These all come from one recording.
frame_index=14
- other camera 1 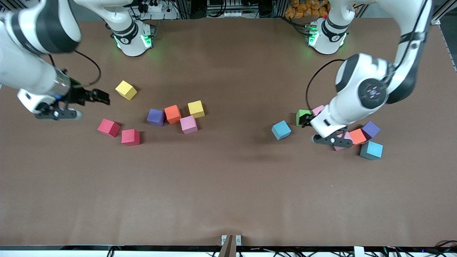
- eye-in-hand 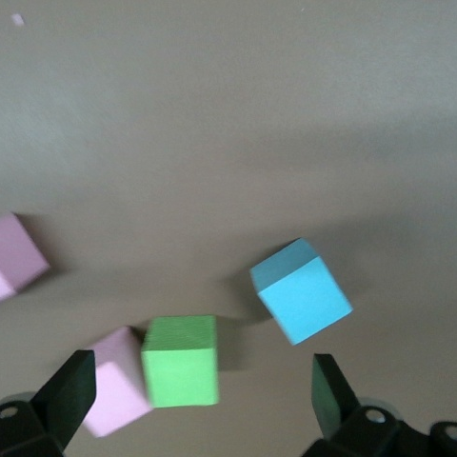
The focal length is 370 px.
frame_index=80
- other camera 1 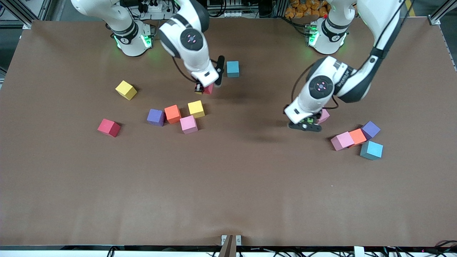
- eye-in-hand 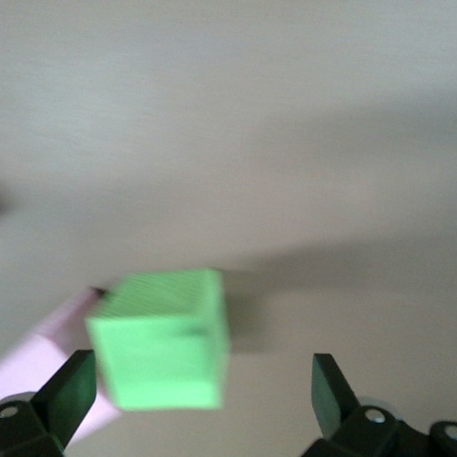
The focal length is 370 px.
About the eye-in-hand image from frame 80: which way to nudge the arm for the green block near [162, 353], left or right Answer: Left
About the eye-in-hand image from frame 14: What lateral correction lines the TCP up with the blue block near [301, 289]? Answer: Right by 7.2 cm
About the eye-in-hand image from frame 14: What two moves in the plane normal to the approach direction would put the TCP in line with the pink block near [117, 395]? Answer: Left by 8.9 cm and down by 9.8 cm
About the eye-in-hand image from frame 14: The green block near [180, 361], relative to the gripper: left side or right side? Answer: Left
